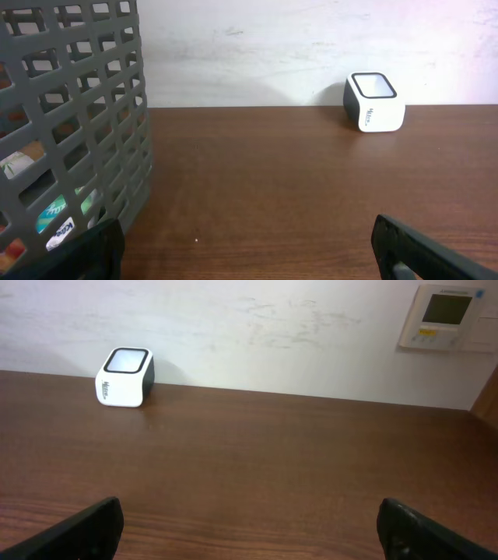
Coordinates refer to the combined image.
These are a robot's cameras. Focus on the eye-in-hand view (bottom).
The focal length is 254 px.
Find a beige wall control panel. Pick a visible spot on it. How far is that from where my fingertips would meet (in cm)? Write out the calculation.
Where the fingertips would meet: pixel (246, 512), depth ~ 9.5 cm
Beige wall control panel: pixel (444, 316), depth ~ 52.2 cm
Forward = object depth - fingertip depth = 52.2 - 9.5 = 42.7 cm
Right of the fingertips ~ 41.3 cm
Down from the fingertips ~ -24.9 cm
Distance = sqrt(forward**2 + right**2 + down**2) = sqrt(42.7**2 + 41.3**2 + (-24.9)**2) = 64.4 cm
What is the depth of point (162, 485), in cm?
33.1
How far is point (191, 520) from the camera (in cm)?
28.7
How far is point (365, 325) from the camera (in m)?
0.546
